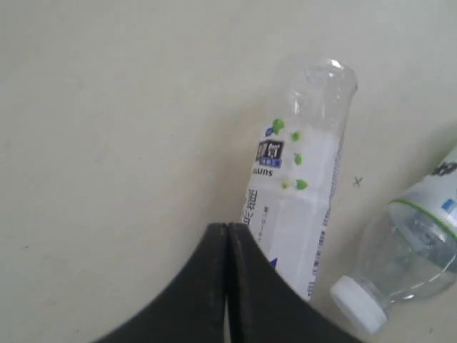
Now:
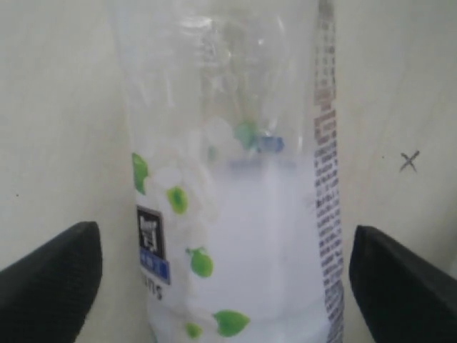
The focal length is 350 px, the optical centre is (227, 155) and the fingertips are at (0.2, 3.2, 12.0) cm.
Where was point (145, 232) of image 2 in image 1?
[270, 150]
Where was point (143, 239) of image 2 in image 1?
[268, 153]
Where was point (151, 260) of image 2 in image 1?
[270, 161]
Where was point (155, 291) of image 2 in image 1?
[267, 173]
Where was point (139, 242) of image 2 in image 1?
[263, 155]
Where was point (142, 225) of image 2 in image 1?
[270, 147]
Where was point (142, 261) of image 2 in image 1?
[262, 163]
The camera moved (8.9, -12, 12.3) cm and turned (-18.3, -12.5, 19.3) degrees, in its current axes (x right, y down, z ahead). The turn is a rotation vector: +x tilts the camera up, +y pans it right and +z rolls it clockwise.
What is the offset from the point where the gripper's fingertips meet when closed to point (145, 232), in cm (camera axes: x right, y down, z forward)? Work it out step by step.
In image 1: (270, 150)
Lens distortion: small
Without the rotation = (270, 150) rotated by (18.3, 12.5, -19.3) degrees = (331, 2)
Disparity in y = 2 - 232 = -230 px
Pixels from centre = 2 - 155 = -153 px
Depth = (focal length * move down - pixels from centre * move ahead) / disparity = (350 * (-12) - (-153) * 12.3) / (-230) = (-4200 - (-1881.9)) / (-230) = -2318.1 / (-230) = 10.1 cm
Right of the camera = (x - centre x) * depth / focal length = (145 - 227) * 10.1 / 350 = -2.4 cm
Down from the camera = (y - centre y) * depth / focal length = (232 - 155) * 10.1 / 350 = 2.2 cm
Offset = (right, down, depth) - fingertips = (-2.4, 2.2, 10.1) - (0.2, 3.2, 12.0) = (-2.6, -1.0, -1.9) cm
Would closing now pinch that exact spot? maybe
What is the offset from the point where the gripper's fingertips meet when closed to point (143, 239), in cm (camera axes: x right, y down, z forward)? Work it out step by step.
In image 1: (268, 153)
Lens distortion: small
Without the rotation = (268, 153) rotated by (18.3, 12.5, -19.3) degrees = (329, 6)
Disparity in y = 6 - 239 = -233 px
Pixels from centre = 6 - 155 = -149 px
Depth = (focal length * move down - pixels from centre * move ahead) / disparity = (350 * (-12) - (-149) * 12.3) / (-233) = (-4200 - (-1832.7)) / (-233) = -2367.3 / (-233) = 10.2 cm
Right of the camera = (x - centre x) * depth / focal length = (143 - 227) * 10.2 / 350 = -2.4 cm
Down from the camera = (y - centre y) * depth / focal length = (239 - 155) * 10.2 / 350 = 2.4 cm
Offset = (right, down, depth) - fingertips = (-2.4, 2.4, 10.2) - (0.2, 3.2, 12.0) = (-2.6, -0.8, -1.8) cm
Would closing now pinch that exact spot? maybe
